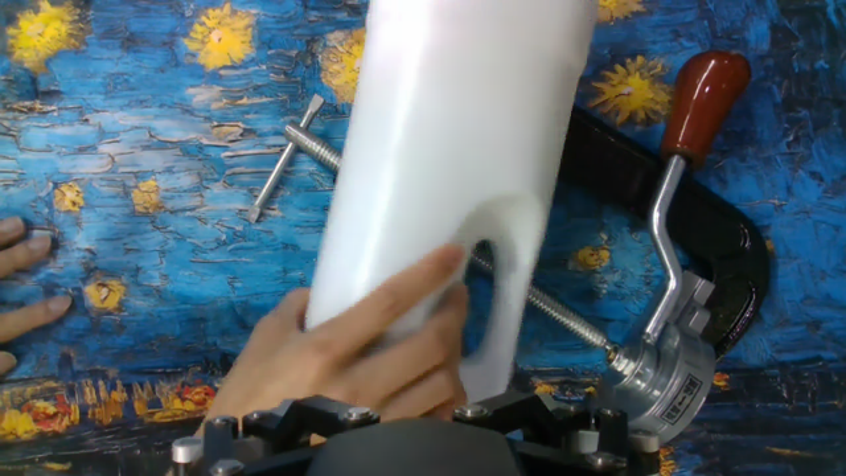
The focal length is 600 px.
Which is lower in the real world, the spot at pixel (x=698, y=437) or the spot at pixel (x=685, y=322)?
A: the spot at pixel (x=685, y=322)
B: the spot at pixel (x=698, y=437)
B
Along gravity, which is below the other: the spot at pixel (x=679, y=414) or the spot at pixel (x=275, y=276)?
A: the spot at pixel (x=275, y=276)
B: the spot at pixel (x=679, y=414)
A
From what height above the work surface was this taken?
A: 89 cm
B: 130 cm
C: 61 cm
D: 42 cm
D
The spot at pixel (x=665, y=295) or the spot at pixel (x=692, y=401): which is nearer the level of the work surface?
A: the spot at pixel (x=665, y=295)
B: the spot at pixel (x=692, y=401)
A
